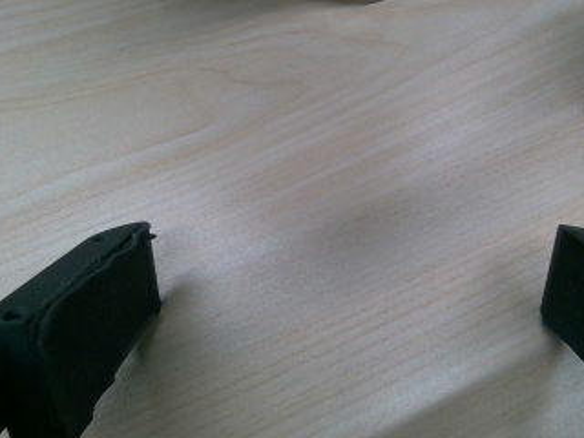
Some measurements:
Q: Of pixel (x=345, y=342) and pixel (x=239, y=128), which sits deeper in the scene?
A: Pixel (x=239, y=128)
Q: Looking at this photo, what's the depth of pixel (x=199, y=325)?
A: ~3.8 inches
Q: Range to pixel (x=117, y=345)?
A: ~2.8 inches
Q: Depth to pixel (x=194, y=331), please.
A: ~3.8 inches
Q: Depth of pixel (x=466, y=265) from the viewer?
A: ~3.9 inches
Q: Quick one: depth of pixel (x=375, y=31)?
A: ~5.4 inches
